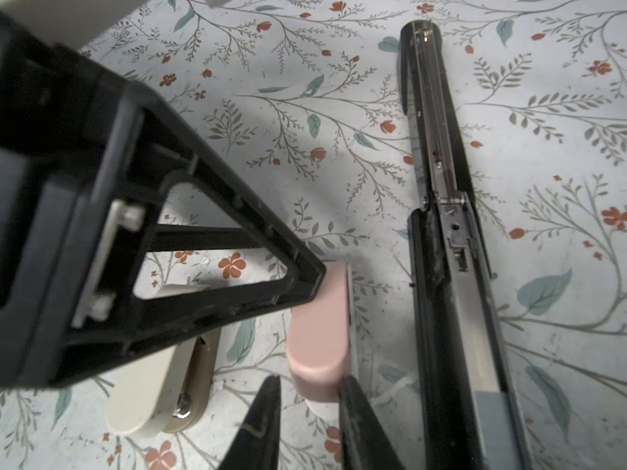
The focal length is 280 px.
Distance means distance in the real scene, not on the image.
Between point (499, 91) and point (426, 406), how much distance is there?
20.1 centimetres

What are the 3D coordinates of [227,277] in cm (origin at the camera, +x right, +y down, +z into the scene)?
(-5.3, 2.4, 17.3)

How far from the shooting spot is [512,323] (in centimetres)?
14.1

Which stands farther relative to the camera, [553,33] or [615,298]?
[553,33]

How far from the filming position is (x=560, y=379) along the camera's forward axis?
13.0 cm

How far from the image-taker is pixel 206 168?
0.068m

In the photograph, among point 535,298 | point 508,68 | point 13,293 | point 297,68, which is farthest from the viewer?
point 297,68

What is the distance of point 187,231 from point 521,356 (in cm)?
17.0

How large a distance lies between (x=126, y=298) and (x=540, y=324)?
0.174 metres

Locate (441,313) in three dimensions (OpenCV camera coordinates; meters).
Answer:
(0.059, 0.034, 0.132)

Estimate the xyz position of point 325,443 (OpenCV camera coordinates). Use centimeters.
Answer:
(0.5, 9.0, 13.2)

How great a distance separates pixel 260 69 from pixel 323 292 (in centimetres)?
21.0

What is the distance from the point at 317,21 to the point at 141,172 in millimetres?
276

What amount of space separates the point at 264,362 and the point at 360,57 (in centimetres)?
23.1

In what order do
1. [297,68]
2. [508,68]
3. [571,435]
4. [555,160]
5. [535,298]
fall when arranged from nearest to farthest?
[571,435] < [535,298] < [555,160] < [508,68] < [297,68]

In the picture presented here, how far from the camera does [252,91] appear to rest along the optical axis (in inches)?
9.41

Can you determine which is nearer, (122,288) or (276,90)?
(122,288)

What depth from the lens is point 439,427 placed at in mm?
119

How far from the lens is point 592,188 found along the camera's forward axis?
0.163 m

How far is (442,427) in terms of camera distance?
11.7cm

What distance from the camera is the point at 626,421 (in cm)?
12.1

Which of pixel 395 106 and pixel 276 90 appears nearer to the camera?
pixel 395 106

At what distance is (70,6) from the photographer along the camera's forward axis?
0.072 metres
